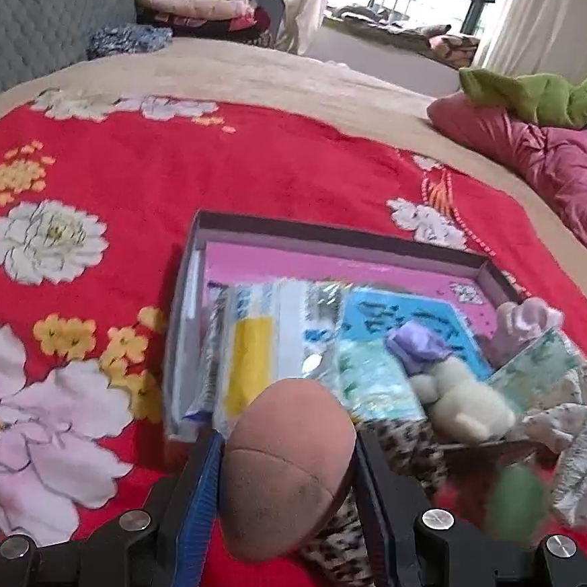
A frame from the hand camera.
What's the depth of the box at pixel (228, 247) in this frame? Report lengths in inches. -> 13.7 in
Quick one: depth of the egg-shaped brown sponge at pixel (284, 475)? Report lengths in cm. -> 10.2 cm
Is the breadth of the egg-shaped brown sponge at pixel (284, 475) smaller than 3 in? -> yes
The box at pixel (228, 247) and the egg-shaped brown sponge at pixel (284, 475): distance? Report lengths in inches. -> 10.8 in
